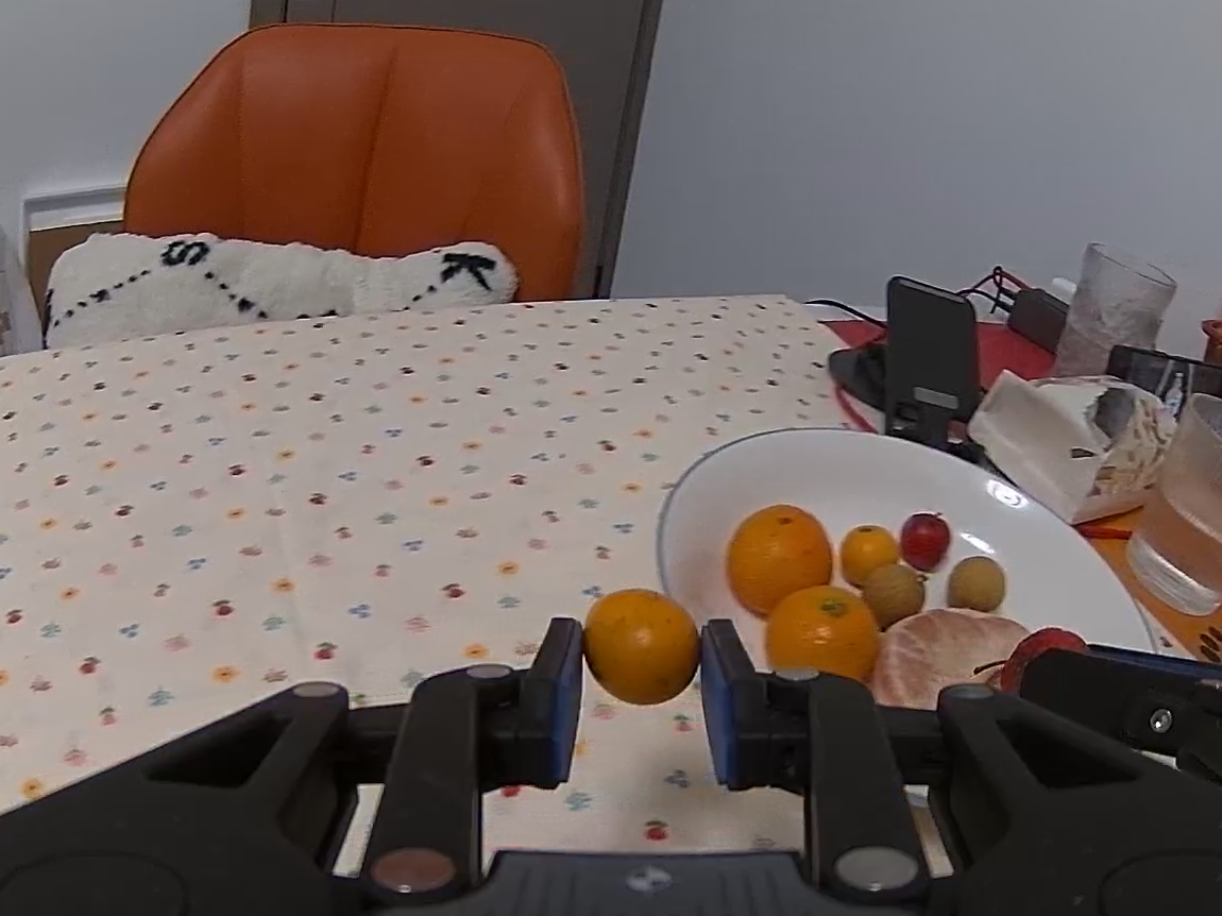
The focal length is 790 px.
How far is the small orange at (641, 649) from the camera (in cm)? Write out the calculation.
Actual size ≈ 2.3 cm
Endpoints: (641, 589), (641, 704)
Size in pixels = 704 - 589 = 115 px
Distance from the camera = focal length · actual size / size in pixels = 790 · 2.3 / 115 = 15.8 cm
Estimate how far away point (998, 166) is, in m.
0.925
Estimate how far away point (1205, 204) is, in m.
0.671
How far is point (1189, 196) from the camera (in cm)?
68.9
